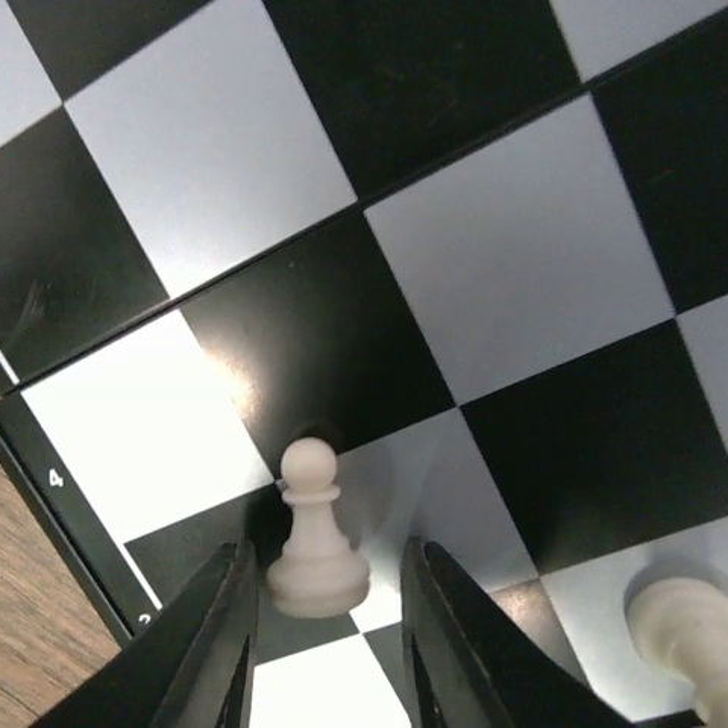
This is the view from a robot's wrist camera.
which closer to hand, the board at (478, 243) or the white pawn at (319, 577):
The white pawn
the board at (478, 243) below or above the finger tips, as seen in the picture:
Above
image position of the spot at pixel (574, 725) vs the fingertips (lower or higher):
Lower
